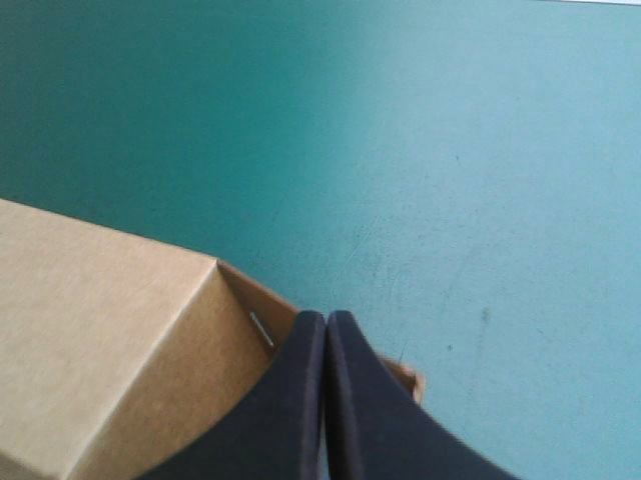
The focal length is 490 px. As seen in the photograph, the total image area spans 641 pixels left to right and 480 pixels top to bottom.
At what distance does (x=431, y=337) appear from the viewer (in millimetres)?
382

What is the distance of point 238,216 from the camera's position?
0.46m

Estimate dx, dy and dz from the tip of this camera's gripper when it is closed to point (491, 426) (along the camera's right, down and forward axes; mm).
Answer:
(118, 114, 225)

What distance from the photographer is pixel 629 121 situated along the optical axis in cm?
44.5

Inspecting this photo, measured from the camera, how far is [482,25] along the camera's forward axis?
0.52m

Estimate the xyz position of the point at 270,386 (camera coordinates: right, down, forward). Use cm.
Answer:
(-0.8, 2.9, 8.4)

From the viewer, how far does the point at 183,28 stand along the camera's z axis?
1.938 feet

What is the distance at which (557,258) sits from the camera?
15.61 inches

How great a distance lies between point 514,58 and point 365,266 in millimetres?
265

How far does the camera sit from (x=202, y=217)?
1.522 ft

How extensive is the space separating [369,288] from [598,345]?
171mm

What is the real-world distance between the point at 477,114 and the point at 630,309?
211mm

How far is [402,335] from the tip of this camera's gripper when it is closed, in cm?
27.8

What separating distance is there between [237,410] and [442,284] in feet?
1.12

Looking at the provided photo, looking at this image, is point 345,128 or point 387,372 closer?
point 387,372

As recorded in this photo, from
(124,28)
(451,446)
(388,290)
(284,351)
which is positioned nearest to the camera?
(451,446)

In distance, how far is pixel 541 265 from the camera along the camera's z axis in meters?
0.40

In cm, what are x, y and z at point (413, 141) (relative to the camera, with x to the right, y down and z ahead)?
(8.9, -7.1, 46.8)

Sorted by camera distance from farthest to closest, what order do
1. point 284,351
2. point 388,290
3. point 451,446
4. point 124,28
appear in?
point 124,28, point 388,290, point 284,351, point 451,446

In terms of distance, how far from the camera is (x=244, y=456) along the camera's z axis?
6.4cm

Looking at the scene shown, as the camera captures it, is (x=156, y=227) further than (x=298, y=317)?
Yes

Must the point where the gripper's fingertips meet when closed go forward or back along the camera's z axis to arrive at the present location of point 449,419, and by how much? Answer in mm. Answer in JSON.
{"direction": "forward", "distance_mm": 231}

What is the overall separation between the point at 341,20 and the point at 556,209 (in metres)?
0.31

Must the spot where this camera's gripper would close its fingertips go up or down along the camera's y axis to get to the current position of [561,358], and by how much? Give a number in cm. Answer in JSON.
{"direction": "down", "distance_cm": 7.1}

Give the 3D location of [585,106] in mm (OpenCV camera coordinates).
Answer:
(244, -102, 459)

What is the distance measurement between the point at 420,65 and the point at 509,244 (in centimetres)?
21.3
